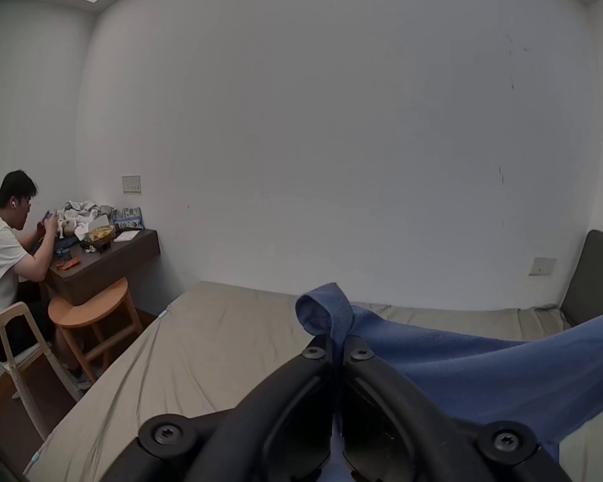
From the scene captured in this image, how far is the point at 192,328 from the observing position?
873 millimetres

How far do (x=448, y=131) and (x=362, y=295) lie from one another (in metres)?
0.767

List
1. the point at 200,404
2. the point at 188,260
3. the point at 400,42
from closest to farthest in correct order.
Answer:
the point at 200,404
the point at 400,42
the point at 188,260

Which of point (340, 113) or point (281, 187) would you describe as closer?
point (340, 113)

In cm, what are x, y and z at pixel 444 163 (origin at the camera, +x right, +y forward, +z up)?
(52.5, 75.9, 29.1)

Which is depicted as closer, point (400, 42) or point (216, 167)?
point (400, 42)

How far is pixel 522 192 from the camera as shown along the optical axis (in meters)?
0.695

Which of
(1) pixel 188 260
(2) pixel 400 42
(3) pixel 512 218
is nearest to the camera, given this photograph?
(2) pixel 400 42

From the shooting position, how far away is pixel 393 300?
100.3 centimetres

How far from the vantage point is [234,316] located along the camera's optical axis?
95.8 cm

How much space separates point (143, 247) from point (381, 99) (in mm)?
1297

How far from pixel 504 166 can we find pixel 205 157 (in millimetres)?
1257

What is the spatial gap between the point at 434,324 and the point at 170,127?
4.872 feet

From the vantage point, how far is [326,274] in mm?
1032

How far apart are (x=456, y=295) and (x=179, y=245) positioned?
1375 mm

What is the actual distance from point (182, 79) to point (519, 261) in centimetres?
177.6

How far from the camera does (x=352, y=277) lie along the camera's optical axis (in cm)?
100.9

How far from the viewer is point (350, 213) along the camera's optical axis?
0.916m

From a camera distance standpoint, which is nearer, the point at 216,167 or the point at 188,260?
the point at 216,167

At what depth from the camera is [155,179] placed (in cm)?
108.8

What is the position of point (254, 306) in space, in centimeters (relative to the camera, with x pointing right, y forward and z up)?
(-20.9, 102.8, -28.5)

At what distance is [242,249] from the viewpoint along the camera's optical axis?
109.0cm

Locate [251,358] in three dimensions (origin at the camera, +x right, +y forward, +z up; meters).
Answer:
(-0.179, 0.755, -0.394)
